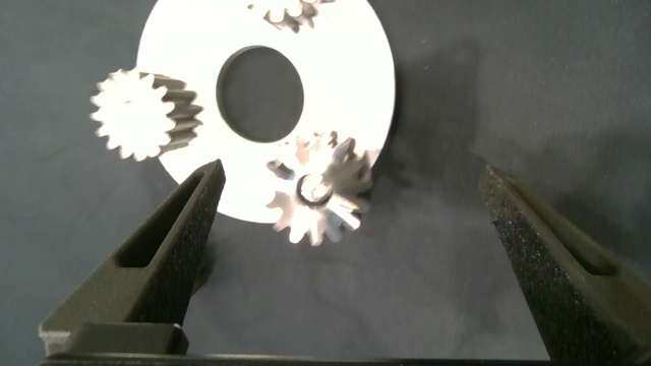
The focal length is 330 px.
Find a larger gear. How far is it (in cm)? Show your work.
Pixel: (321, 173)
Endpoints: (277, 189), (367, 189)
Span in the image = 367 - 277 = 90 px
Physical span: about 4.0 cm
Depth = focal length * physical span / span in the image = 330 * 4.0 / 90 = 14.7 cm
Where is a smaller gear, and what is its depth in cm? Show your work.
Pixel: (145, 115)
Endpoints: (145, 73), (145, 158)
Span in the image = 158 - 73 = 85 px
Physical span: about 3.9 cm
Depth = focal length * physical span / span in the image = 330 * 3.9 / 85 = 15.1 cm
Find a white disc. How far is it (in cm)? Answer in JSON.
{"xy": [199, 31], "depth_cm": 16.6}
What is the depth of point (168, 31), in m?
0.169
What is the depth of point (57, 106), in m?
0.201
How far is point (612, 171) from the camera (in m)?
0.161
